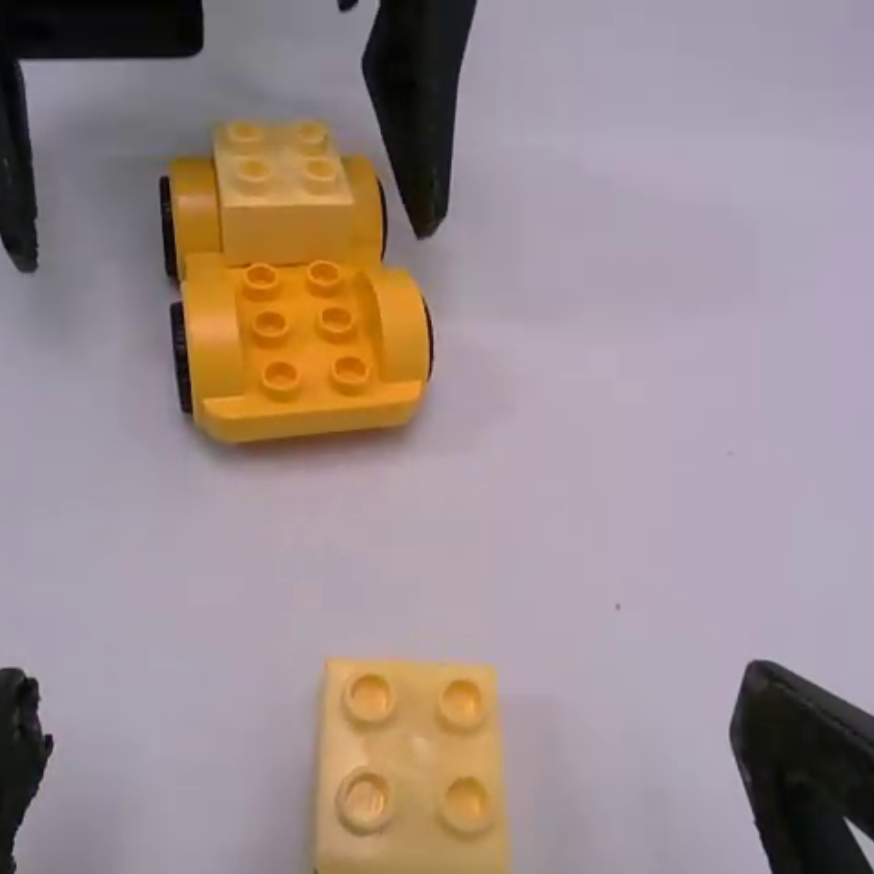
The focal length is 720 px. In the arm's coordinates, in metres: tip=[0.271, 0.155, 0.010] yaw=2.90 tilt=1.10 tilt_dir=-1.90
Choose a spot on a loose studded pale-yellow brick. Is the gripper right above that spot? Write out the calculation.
Loose studded pale-yellow brick: pixel (416, 774)
Spot straight below the gripper: (356, 766)
Gap right in the picture ≈ 0.010 m
Gap up in the picture ≈ -0.001 m
Picture right, in the arm's axes = (cos(yaw), sin(yaw)) = (cos(2.90), sin(2.90)) = (-0.971, 0.239)
Picture up, in the arm's axes = (-sin(yaw), cos(yaw)) = (-0.239, -0.971)
Move = gap right · picture right + gap up · picture up = 0.010 · (-0.971, 0.239) + (-0.001) · (-0.239, -0.971) = (-0.009, 0.003) m
Goal = tip + move = (0.271, 0.155) + (-0.009, 0.003) = (0.262, 0.158) m
Length of the move = √((-0.009)² + 0.003²) = 0.009 m
Lined up (within 0.02 m)? 0.009 < 0.02, so yes
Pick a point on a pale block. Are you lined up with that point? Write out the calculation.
Pale block: pixel (286, 217)
Spot straight below the gripper: (356, 766)
Gap right in the picture ≈ -0.021 m
Gap up in the picture ≈ 0.120 m
Picture right, in the arm's axes = (cos(yaw), sin(yaw)) = (cos(2.90), sin(2.90)) = (-0.971, 0.239)
Picture up, in the arm's axes = (-sin(yaw), cos(yaw)) = (-0.239, -0.971)
Move = gap right · picture right + gap up · picture up = -0.021 · (-0.971, 0.239) + 0.120 · (-0.239, -0.971) = (-0.008, -0.122) m
Goal = tip + move = (0.271, 0.155) + (-0.008, -0.122) = (0.263, 0.033) m
Length of the move = √((-0.008)² + (-0.122)²) = 0.122 m
Lined up (within 0.02 m)? 0.122 ≥ 0.02, so no
